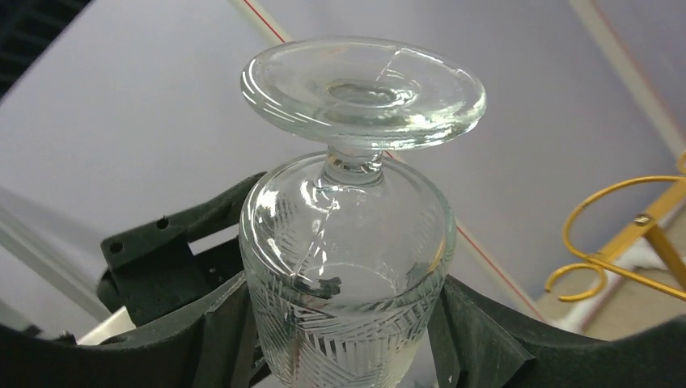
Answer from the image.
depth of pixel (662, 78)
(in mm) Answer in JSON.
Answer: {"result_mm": 586}
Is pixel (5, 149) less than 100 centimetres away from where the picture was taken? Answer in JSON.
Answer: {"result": true}
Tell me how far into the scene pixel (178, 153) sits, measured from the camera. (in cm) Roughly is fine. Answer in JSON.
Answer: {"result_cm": 62}
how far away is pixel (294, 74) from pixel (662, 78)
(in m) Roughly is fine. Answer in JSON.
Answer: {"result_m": 0.76}
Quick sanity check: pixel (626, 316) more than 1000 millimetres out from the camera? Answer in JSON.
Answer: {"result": false}
